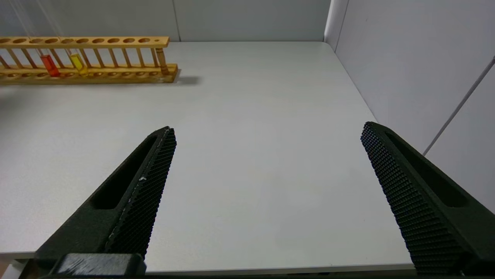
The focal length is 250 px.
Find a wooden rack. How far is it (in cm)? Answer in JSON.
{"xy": [124, 72], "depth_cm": 55.5}
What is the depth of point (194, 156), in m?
0.379
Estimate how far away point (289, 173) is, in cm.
37.3
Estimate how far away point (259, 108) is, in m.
0.502
